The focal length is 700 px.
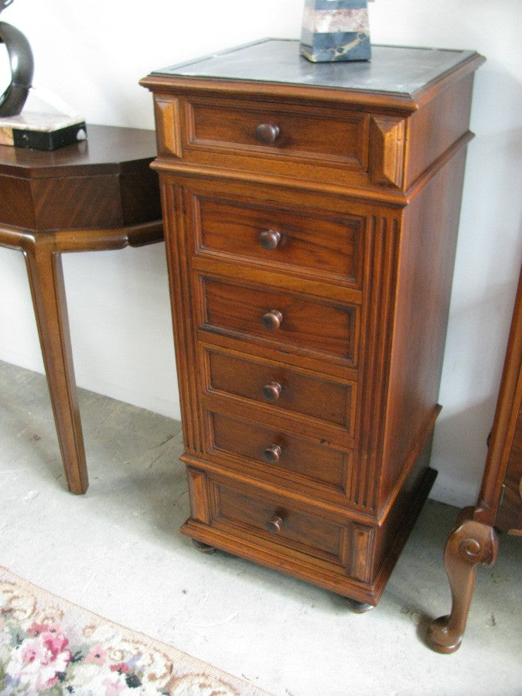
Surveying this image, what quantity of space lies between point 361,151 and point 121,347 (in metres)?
1.22

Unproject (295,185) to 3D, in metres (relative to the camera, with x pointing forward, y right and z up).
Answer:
(1.06, 0.05, 0.24)

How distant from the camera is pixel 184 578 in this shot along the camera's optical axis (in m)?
1.51

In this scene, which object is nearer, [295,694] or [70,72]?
[295,694]

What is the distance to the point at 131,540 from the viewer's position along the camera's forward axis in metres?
1.62

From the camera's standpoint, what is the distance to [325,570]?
4.64 ft

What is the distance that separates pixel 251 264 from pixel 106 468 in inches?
36.0

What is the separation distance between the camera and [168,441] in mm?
1954

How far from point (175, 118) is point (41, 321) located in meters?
0.65

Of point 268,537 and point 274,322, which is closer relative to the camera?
point 274,322

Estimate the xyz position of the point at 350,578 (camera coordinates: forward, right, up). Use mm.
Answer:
(1392, 178, -456)

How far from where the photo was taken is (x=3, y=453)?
1912 mm

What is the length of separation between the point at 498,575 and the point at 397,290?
777 mm

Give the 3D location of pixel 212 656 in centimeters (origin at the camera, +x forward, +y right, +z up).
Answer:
(134, -9, -59)

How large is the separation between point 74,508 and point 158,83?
1060mm

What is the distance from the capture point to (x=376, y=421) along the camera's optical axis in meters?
1.20

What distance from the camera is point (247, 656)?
1.34 meters

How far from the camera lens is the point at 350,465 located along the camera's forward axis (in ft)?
4.16

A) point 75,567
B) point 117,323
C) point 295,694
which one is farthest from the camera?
point 117,323

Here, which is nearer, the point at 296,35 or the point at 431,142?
the point at 431,142

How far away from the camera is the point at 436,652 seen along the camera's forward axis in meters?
1.34

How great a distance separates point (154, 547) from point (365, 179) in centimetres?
99

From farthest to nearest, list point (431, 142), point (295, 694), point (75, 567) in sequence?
point (75, 567) → point (295, 694) → point (431, 142)
